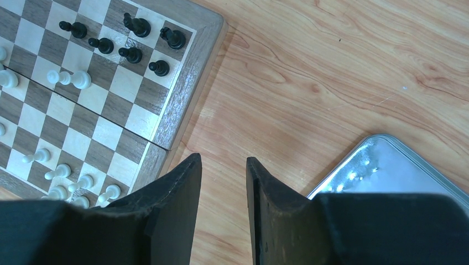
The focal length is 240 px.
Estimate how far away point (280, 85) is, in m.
0.245
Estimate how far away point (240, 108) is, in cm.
25.4
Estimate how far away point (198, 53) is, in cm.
22.9
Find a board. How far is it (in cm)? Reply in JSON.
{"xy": [47, 122], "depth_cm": 26.6}
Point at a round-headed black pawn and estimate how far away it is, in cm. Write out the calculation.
Pixel: (160, 66)
Edge pixels: (153, 61), (167, 73)
Size in the image = √((167 − 153)² + (73 − 61)²) = 18 px
Real size ≈ 1.8 cm
Depth = focal length × real size / size in the image = 240 × 1.8 / 18 = 24.0 cm
